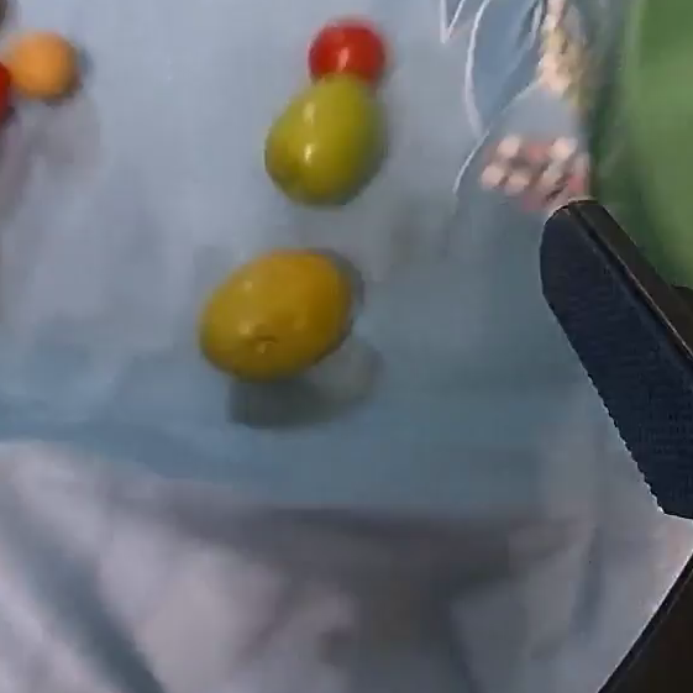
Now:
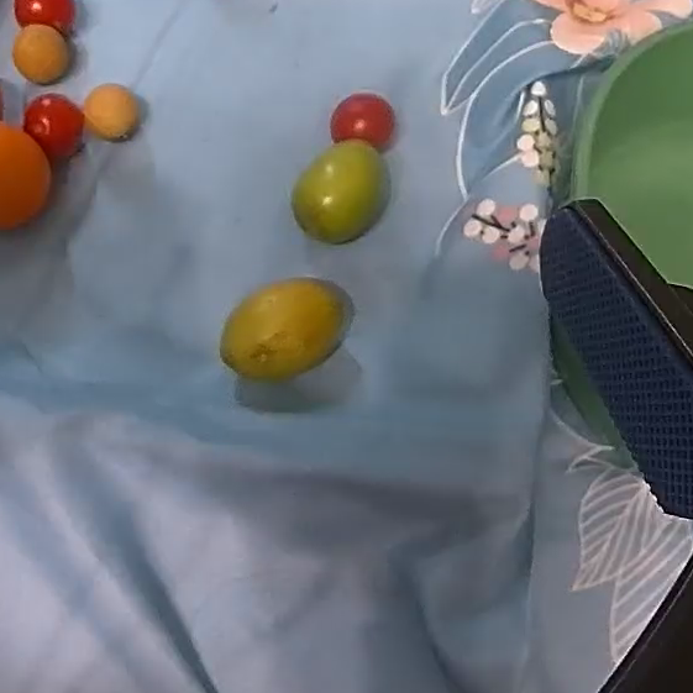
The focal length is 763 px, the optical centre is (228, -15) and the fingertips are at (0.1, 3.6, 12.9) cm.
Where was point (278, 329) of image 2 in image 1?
[268, 314]
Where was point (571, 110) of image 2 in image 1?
[598, 21]
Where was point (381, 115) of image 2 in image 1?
[369, 43]
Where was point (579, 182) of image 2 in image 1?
[625, 100]
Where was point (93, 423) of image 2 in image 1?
[25, 459]
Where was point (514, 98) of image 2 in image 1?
[529, 11]
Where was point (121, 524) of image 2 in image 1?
[76, 582]
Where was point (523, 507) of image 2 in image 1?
[584, 527]
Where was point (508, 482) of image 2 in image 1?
[565, 499]
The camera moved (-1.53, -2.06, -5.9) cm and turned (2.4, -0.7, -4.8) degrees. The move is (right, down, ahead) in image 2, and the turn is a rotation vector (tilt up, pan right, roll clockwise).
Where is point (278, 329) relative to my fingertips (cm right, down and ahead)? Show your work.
Match in image 1: (268, 314)
Lens distortion: too large to triangulate
Depth ~ 24.2 cm
Right of the camera ~ 1.7 cm
Down from the camera ~ 11.8 cm
From the fingertips = (right, down, depth) - fingertips = (1.7, 11.8, 24.2) - (0.1, 3.6, 12.9) = (1.6, 8.2, 11.3) cm
Between the fingers? no
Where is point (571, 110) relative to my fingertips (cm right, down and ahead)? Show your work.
Match in image 1: (598, 21)
Lens distortion: significant, but it mostly cancels in the depth
Without the rotation = (598, 21) rotated by (-2.4, 0.7, 4.8) degrees = (605, 85)
Disparity in x = 605 - 571 = 34 px
Pixels from centre = 605 - 228 = 377 px
Depth = (focal length * move right - pixels from centre * move ahead) / disparity = (763 * (-1.53) - 377 * (-5.9)) / 34 = (-1167.39 - (-2224.3)) / 34 = 1056.91 / 34 = 31.1 cm
Right of the camera ~ 15.2 cm
Down from the camera ~ 5.5 cm
From the fingertips = (right, down, depth) - fingertips = (15.2, 5.5, 31.1) - (0.1, 3.6, 12.9) = (15.1, 1.9, 18.2) cm
Between the fingers? no
